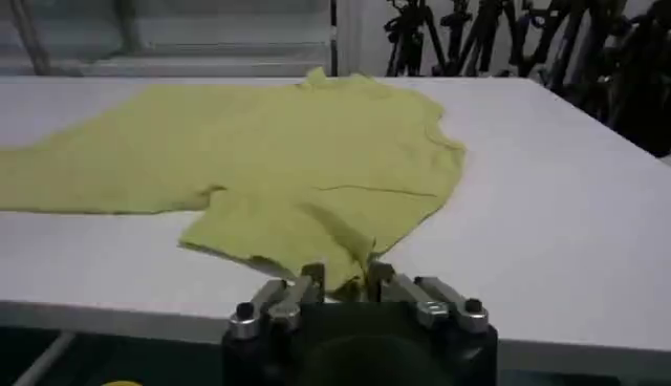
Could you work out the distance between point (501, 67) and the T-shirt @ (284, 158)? 122cm
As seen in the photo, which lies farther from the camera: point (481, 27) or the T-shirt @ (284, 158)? point (481, 27)
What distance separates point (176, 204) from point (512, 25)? 127cm
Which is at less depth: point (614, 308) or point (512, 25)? point (614, 308)
